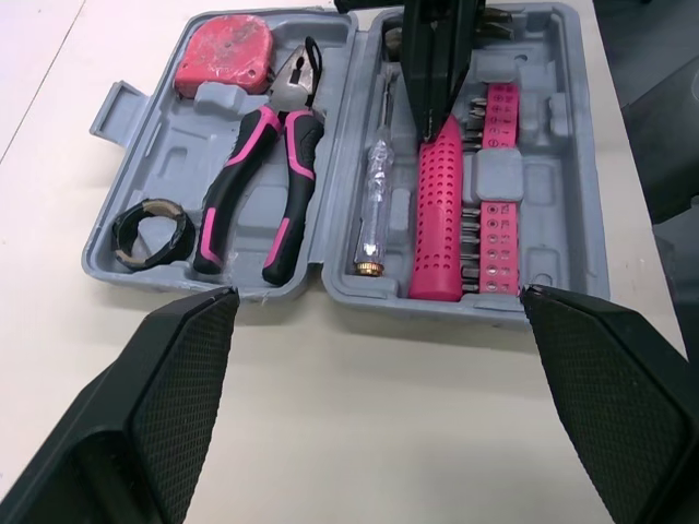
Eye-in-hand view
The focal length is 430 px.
Question: Please verify whether the lens is less than 10cm from the surface at [649, 345]. Answer in JSON.
Answer: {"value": true}

Question: Judging from the image, how far is the surface at [409, 346] from the surface at [212, 79], in centimeters? Answer in JSON.
Answer: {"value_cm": 19.7}

Question: What's the depth of the surface at [409, 346] in this frame, in centimeters? Answer in JSON.
Answer: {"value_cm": 18.8}

